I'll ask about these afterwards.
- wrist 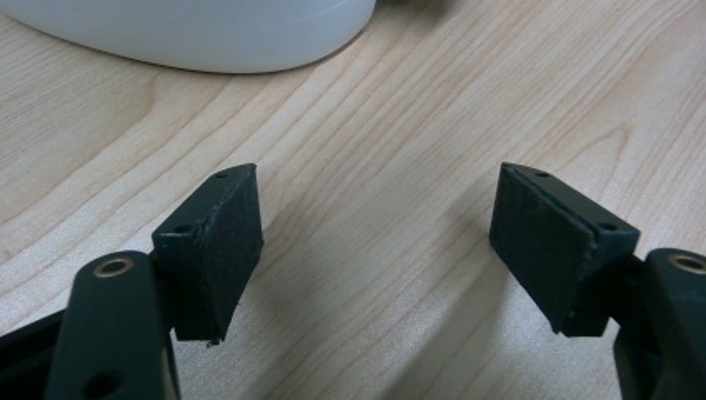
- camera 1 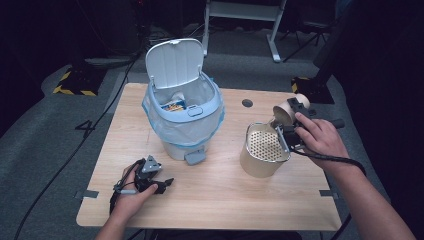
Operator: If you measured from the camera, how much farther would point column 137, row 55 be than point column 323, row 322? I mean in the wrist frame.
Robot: About 3.2 centimetres.
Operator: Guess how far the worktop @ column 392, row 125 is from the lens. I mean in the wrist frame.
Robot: About 12.3 centimetres.
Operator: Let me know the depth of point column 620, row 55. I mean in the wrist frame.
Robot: About 13.9 centimetres.
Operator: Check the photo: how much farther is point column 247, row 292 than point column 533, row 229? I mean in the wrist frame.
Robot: About 2.0 centimetres.
